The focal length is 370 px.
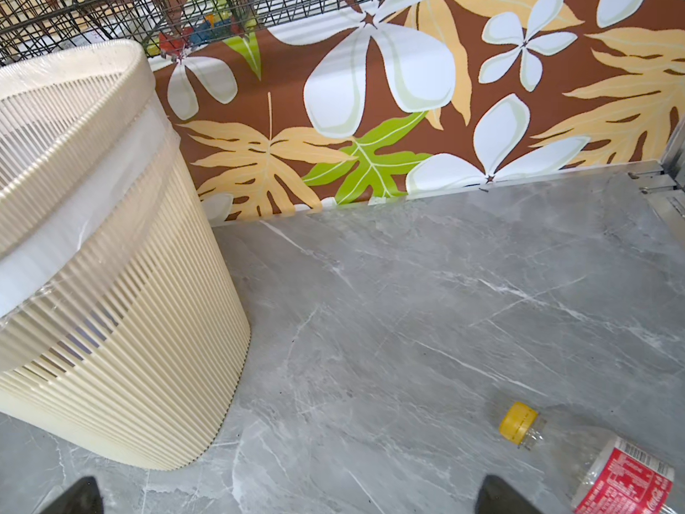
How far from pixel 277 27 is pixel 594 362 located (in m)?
0.467

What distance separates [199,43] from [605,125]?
1.658 feet

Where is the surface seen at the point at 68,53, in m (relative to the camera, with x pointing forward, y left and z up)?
(0.288, 0.228, 0.158)

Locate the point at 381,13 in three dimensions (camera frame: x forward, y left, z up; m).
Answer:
(0.444, -0.039, 0.250)

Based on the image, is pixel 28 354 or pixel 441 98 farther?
pixel 441 98

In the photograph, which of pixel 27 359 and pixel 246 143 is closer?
pixel 27 359

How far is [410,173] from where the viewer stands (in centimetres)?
58.4

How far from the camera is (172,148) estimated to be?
0.271m

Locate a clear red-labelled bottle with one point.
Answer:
(616,494)

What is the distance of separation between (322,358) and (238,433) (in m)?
0.117

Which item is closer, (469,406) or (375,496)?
(375,496)

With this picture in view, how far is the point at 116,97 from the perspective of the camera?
0.204 metres

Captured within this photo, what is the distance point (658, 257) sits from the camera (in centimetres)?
45.3

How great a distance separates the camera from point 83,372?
207 millimetres

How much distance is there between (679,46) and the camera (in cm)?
48.7

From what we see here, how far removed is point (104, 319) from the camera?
0.682 feet

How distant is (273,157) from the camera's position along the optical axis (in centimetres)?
55.7

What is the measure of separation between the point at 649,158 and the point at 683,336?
285 millimetres
